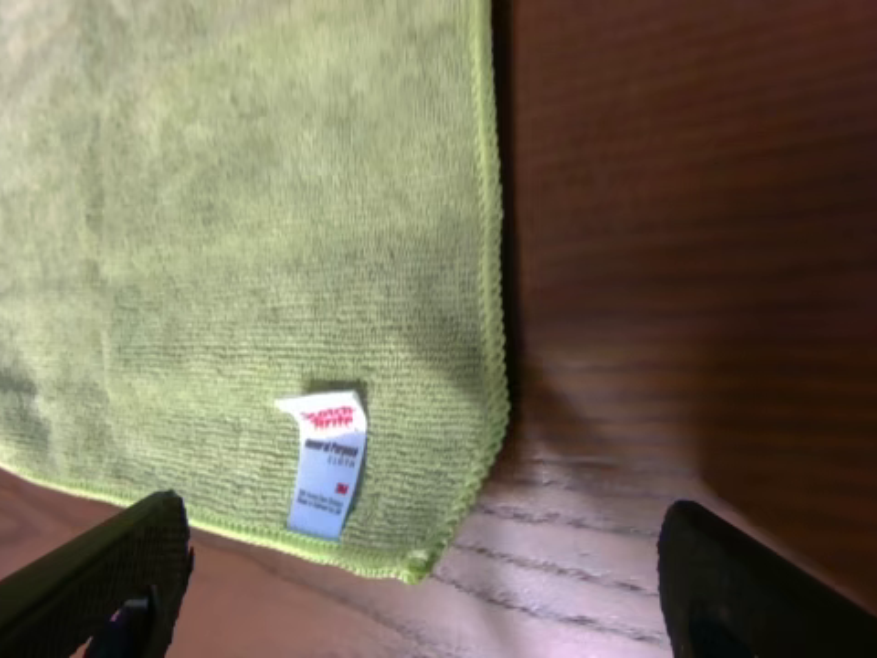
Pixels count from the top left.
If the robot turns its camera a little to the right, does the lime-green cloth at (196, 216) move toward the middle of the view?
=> no
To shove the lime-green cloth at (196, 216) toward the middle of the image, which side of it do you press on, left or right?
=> left
